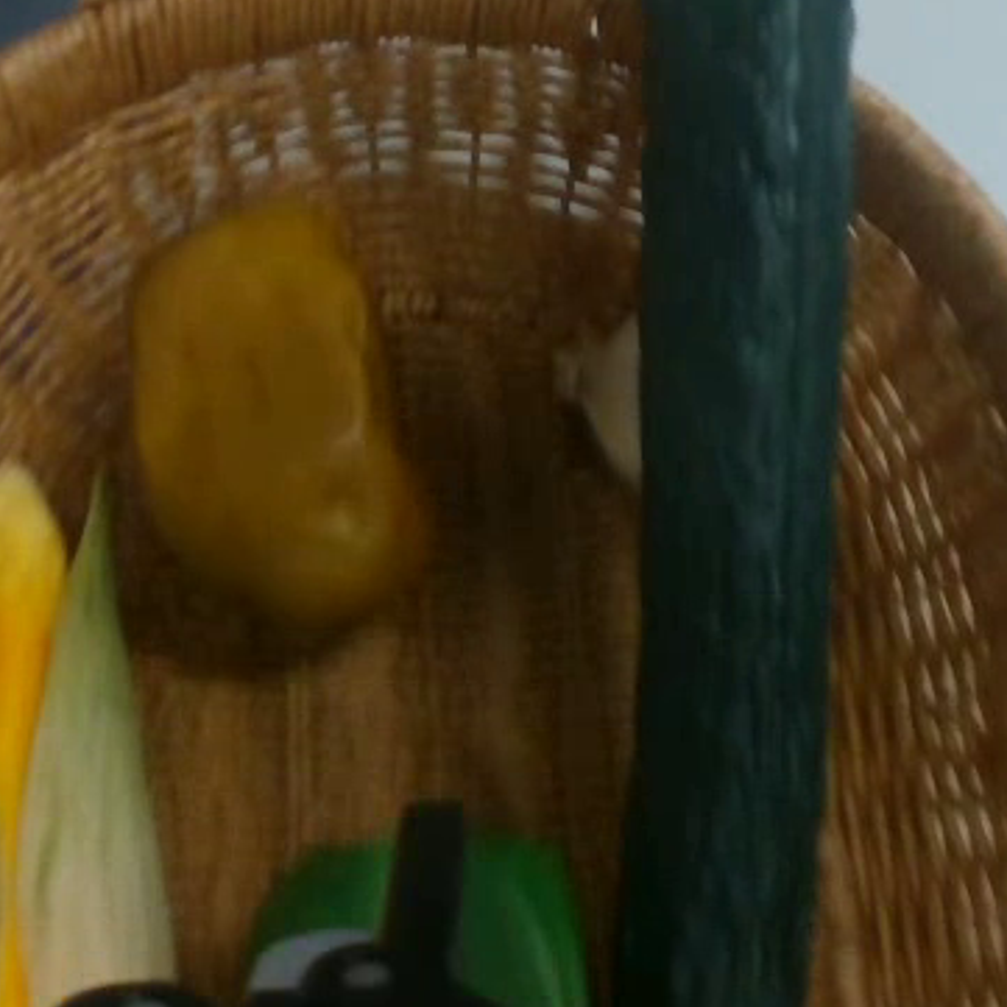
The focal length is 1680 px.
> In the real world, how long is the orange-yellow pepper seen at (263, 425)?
Approx. 8.4 cm
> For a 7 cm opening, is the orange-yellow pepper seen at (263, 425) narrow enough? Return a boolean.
True
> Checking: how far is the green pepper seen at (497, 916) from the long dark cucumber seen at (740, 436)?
Approx. 10.3 cm
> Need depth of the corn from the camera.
Approx. 31.6 cm
